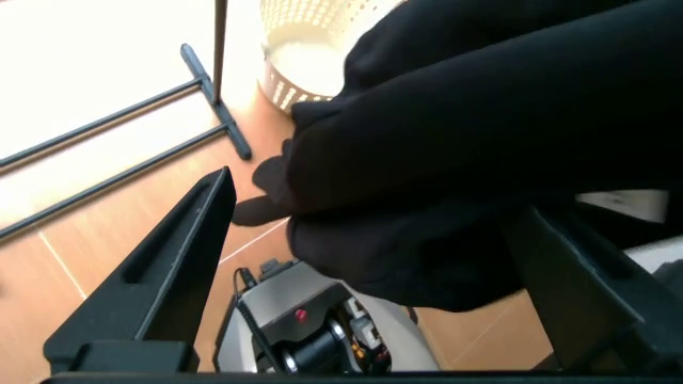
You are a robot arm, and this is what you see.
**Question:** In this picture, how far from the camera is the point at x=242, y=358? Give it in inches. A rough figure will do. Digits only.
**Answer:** 36

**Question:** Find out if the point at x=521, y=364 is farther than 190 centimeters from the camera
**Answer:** Nope

